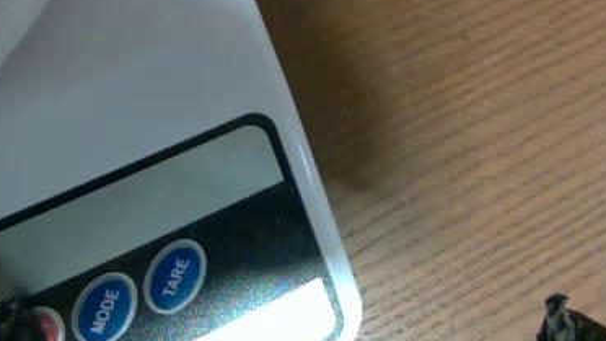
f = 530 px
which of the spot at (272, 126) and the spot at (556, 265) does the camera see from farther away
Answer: spot at (556, 265)
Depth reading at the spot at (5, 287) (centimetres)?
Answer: 9.1
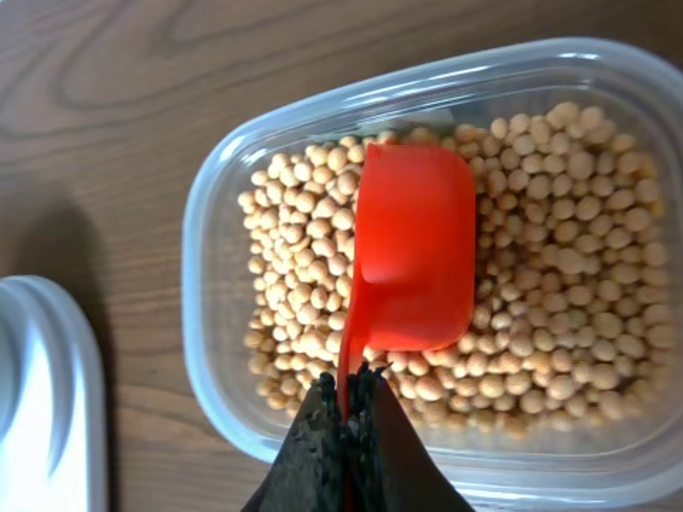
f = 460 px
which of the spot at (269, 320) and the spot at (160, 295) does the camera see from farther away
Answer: spot at (160, 295)
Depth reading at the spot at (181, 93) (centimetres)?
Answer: 28.1
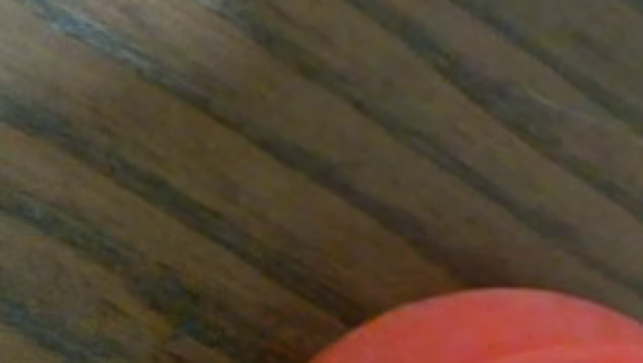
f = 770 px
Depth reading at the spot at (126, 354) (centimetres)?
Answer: 9.4
